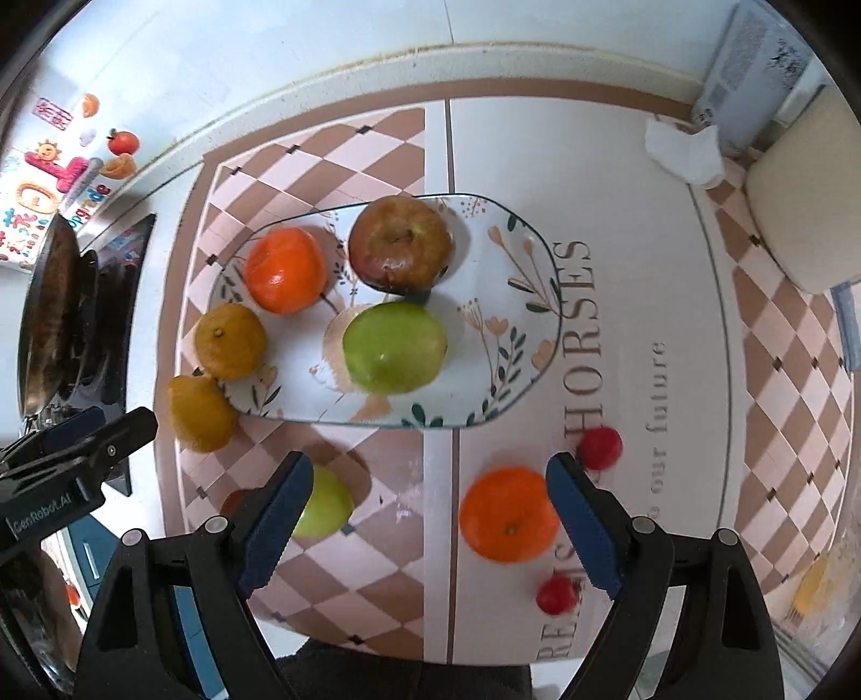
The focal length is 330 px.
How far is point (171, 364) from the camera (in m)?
0.281
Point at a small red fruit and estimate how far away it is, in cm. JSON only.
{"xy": [599, 450], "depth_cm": 18.1}
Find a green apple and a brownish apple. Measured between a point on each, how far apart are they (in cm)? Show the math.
Green apple: pixel (396, 346), depth: about 17.5 cm
Brownish apple: pixel (402, 246), depth: about 17.6 cm
Difference across the image: about 5.6 cm
Depth difference = 17.6 - 17.5 = 0.1 cm
Distance = sqrt(difference across the image^2 + depth difference^2) = sqrt(5.6^2 + 0.1^2) = 5.6 cm
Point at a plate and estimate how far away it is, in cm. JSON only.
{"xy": [494, 300], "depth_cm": 21.7}
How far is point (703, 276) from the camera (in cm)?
19.5
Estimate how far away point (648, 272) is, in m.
0.206
